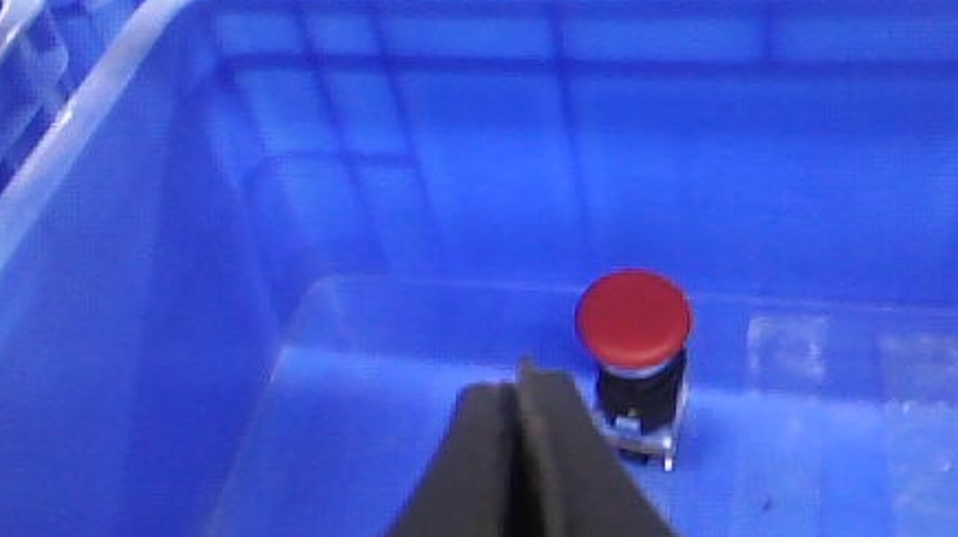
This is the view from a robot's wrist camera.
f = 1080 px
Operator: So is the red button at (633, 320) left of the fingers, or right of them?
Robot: right
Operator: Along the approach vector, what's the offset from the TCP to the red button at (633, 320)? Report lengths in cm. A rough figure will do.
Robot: 22
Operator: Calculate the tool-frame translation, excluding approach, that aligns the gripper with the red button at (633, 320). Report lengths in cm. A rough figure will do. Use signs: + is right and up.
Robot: 4, -10
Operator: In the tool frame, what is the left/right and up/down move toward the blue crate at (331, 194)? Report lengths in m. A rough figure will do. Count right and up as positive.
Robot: -0.07, -0.09
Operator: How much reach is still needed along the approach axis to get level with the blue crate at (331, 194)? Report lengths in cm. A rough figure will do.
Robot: 31
